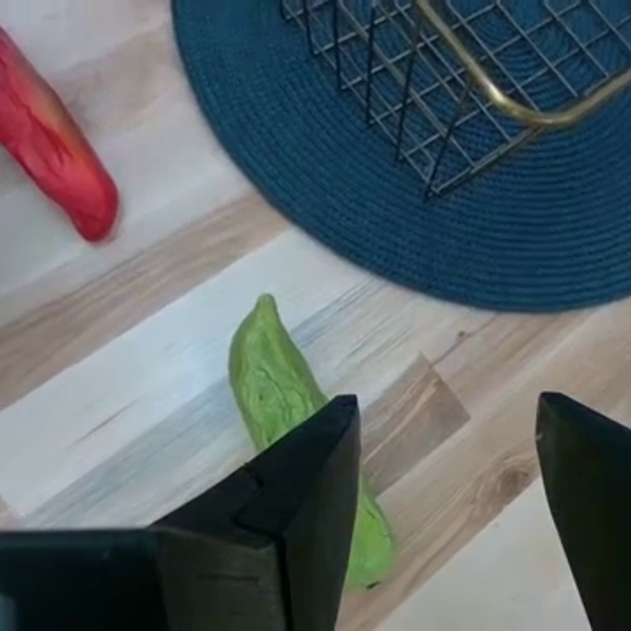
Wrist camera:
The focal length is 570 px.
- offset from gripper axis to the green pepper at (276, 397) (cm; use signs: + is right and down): (-6.0, 5.3)
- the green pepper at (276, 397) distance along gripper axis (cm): 11.1
